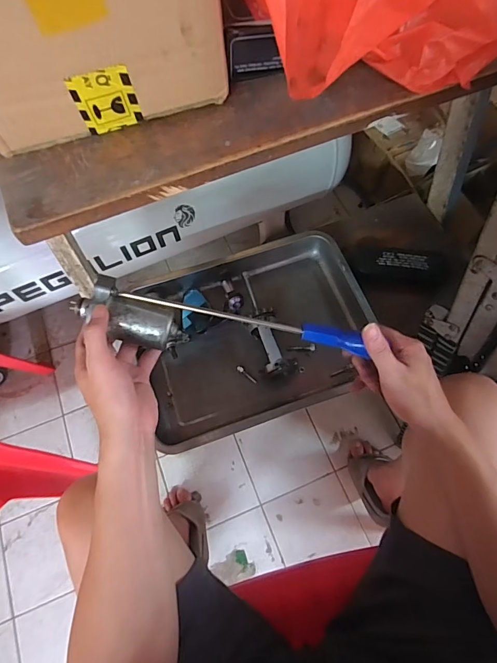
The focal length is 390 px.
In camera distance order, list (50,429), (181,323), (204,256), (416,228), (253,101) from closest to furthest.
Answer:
(253,101)
(181,323)
(416,228)
(50,429)
(204,256)

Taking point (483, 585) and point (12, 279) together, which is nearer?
point (483, 585)

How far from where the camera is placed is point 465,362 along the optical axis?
543 mm

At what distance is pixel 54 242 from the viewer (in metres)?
0.499

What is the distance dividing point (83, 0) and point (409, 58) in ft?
0.855

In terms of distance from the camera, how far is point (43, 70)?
0.903 ft

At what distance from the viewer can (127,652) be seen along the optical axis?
1.055 ft

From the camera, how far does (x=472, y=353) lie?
50.8 cm

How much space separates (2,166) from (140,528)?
339 mm

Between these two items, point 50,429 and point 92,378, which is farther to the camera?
point 50,429

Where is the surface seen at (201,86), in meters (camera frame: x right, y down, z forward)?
(-0.039, -0.203, 0.321)

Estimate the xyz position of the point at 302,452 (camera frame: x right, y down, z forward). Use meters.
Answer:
(0.136, 0.301, 0.967)

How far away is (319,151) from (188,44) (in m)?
0.633

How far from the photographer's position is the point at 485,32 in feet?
1.031

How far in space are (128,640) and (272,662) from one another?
6.31 inches

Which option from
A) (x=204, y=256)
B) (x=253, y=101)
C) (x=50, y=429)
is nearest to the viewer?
(x=253, y=101)

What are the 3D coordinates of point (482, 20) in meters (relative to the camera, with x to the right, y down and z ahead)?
(0.190, -0.252, 0.313)

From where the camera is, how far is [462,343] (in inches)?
20.00

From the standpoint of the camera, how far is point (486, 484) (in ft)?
1.176

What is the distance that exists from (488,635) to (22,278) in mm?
906

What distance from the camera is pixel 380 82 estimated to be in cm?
34.8

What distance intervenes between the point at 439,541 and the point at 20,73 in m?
0.564

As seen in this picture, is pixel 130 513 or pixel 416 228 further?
pixel 416 228
